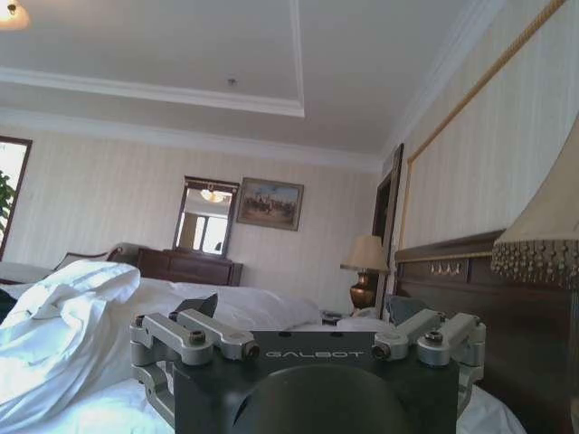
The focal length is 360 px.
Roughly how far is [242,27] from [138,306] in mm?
2174

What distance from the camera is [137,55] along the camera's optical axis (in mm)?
3141

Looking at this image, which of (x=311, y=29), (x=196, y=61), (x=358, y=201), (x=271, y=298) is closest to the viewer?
(x=271, y=298)

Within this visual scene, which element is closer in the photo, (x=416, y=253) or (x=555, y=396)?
(x=555, y=396)

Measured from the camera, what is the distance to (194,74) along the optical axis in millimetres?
3341

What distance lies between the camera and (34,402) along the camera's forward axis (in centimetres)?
79.5

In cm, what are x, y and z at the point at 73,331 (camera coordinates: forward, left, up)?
(89.4, 54.1, -28.5)

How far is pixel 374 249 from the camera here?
300.6 cm

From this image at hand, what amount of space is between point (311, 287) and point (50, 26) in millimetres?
3599

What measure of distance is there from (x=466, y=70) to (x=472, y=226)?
977mm

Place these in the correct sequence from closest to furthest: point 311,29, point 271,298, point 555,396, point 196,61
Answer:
point 555,396 < point 271,298 < point 311,29 < point 196,61

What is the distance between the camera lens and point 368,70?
8.709 feet

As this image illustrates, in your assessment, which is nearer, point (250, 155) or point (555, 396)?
point (555, 396)

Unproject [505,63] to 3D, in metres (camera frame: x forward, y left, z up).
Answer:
(1.497, -0.931, 0.664)

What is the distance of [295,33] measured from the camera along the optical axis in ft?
7.941

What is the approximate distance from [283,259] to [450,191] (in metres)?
2.745

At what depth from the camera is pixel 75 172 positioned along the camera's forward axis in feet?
15.450

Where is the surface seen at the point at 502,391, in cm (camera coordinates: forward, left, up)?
(107.0, -65.7, -52.5)

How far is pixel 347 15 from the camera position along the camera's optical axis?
6.946ft

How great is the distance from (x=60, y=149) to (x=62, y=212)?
866 millimetres

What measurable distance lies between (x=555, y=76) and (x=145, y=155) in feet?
14.786

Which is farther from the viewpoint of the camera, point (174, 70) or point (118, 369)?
point (174, 70)

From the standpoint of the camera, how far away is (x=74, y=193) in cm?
466.8
